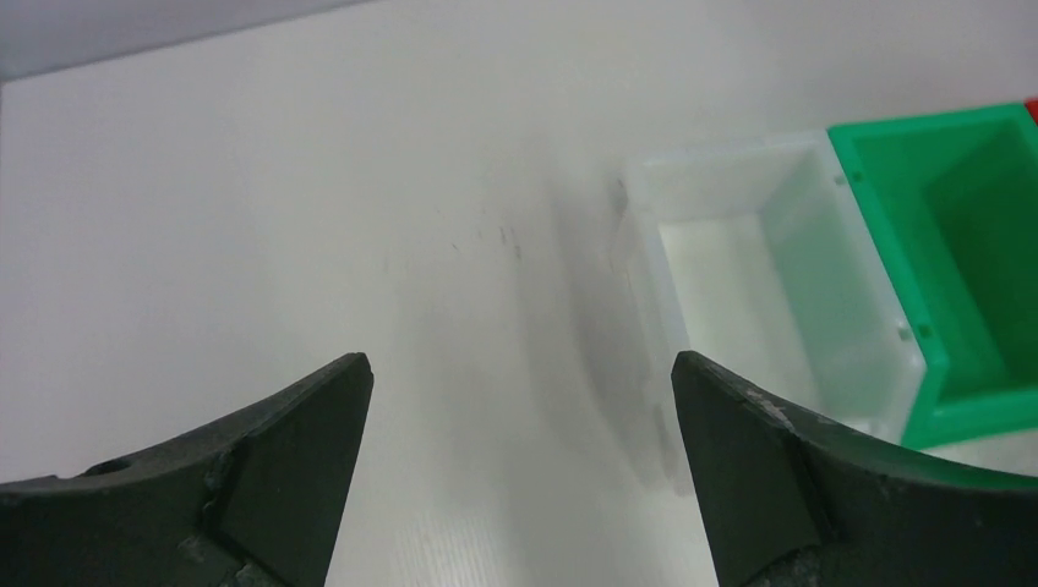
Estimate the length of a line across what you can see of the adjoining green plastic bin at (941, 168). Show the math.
Physical size ≈ 17.8 cm
Edges: (930, 116), (991, 433)
Apparent size = √((991 - 930)² + (433 - 116)²) = 323 px
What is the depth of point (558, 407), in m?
0.319
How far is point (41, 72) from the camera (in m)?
0.414
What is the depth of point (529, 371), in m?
0.327
